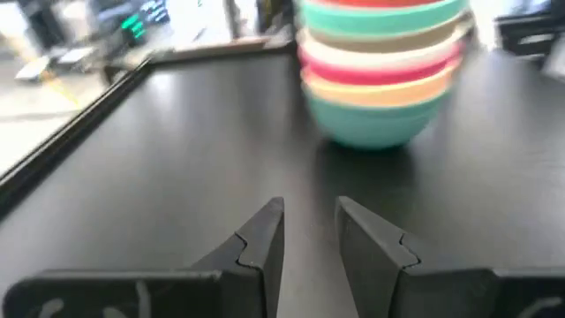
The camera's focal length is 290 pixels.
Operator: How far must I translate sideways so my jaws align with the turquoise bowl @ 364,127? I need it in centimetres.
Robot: right by 6.9 centimetres
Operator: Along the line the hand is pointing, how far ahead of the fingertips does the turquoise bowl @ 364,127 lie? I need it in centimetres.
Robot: 18.4 centimetres
